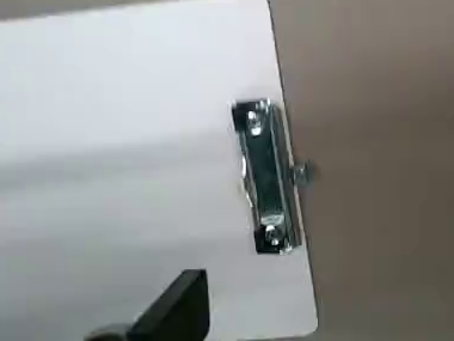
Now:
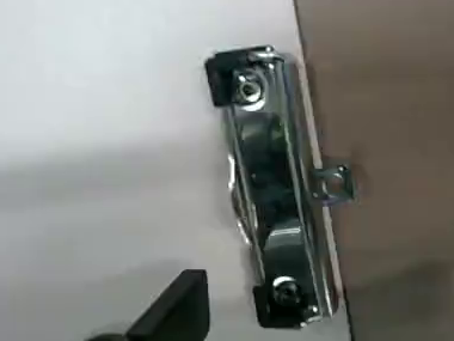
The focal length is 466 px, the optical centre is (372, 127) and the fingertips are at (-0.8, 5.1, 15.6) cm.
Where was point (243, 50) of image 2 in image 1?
[252, 101]
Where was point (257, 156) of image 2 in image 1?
[258, 160]
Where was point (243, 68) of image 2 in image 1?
[252, 111]
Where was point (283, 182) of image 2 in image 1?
[272, 173]
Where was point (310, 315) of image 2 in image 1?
[285, 247]
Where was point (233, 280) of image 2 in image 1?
[240, 226]
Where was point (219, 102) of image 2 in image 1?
[238, 128]
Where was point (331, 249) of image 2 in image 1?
[298, 212]
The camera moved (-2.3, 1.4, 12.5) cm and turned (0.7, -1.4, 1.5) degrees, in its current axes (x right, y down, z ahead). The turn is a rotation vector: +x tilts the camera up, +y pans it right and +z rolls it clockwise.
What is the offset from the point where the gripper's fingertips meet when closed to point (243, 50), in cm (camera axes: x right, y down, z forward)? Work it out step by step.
Same point in image 1: (252, 101)
Lens distortion: small
Corrected for the turn = (252, 101) rotated by (-0.7, 1.4, -1.5) degrees = (264, 110)
Parallax in y = 110 - 50 = 60 px
Pixels from centre = 110 - 127 = -17 px
Depth = (focal length * move down - pixels from centre * move ahead) / parallax = (466 * 1.4 - (-17) * 12.5) / 60 = (652.4 - (-212.5)) / 60 = 864.9 / 60 = 14.4 cm
Right of the camera = (x - centre x) * depth / focal length = (243 - 372) * 14.4 / 466 = -4.0 cm
Down from the camera = (y - centre y) * depth / focal length = (50 - 127) * 14.4 / 466 = -2.4 cm
From the fingertips = (right, down, depth) - fingertips = (-4.0, -2.4, 14.4) - (-0.8, 5.1, 15.6) = (-3.2, -7.5, -1.2) cm
Between the fingers? no
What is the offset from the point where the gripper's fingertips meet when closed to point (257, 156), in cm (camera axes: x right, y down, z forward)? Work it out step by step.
Same point in image 1: (258, 160)
Lens distortion: small
Corrected for the turn = (258, 160) rotated by (-0.7, 1.4, -1.5) degrees = (271, 168)
Parallax in x = 271 - 257 = 14 px
Pixels from centre = 271 - 372 = -101 px
Depth = (focal length * move right - pixels from centre * move ahead) / parallax = (466 * (-2.3) - (-101) * 12.5) / 14 = (-1071.8 - (-1262.5)) / 14 = 190.7 / 14 = 13.6 cm
Right of the camera = (x - centre x) * depth / focal length = (257 - 372) * 13.6 / 466 = -3.4 cm
Down from the camera = (y - centre y) * depth / focal length = (156 - 127) * 13.6 / 466 = 0.8 cm
From the fingertips = (right, down, depth) - fingertips = (-3.4, 0.8, 13.6) - (-0.8, 5.1, 15.6) = (-2.6, -4.3, -2.0) cm
Between the fingers? no
